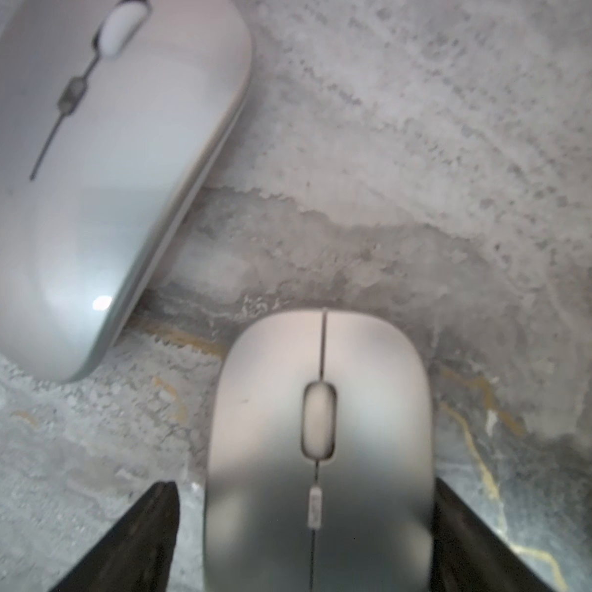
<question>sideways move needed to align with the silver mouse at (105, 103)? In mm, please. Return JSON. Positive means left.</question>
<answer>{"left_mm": 42}</answer>
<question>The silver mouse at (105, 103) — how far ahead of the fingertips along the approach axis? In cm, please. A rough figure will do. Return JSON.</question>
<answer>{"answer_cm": 2}</answer>
